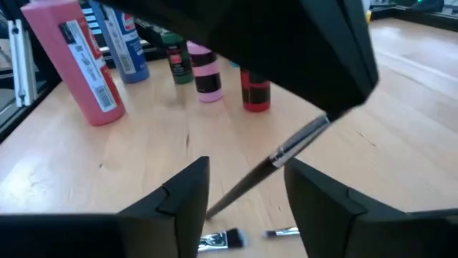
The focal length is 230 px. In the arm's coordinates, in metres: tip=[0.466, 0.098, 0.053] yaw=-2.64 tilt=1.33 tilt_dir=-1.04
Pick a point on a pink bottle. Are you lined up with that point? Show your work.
Pink bottle: at (54, 16)
Where the gripper would land if lowered straight down: (260, 243)
Error right in the image ≈ -0.168 m
Error up in the image ≈ 0.162 m
Image right, in the arm's axes = (cos(yaw), sin(yaw)) = (cos(-2.64), sin(-2.64)) = (-0.877, -0.481)
Image up, in the arm's axes = (-sin(yaw), cos(yaw)) = (0.481, -0.877)
Move = error right × image right + error up × image up = -0.168 × (-0.877, -0.481) + 0.162 × (0.481, -0.877) = (0.225, -0.061) m
New position = tip + move = (0.466, 0.098) + (0.225, -0.061) = (0.691, 0.037) m
Length of the move = √(0.225² + (-0.061)²) = 0.233 m
Lined up (within 0.02 m)? 0.233 ≥ 0.02, so no
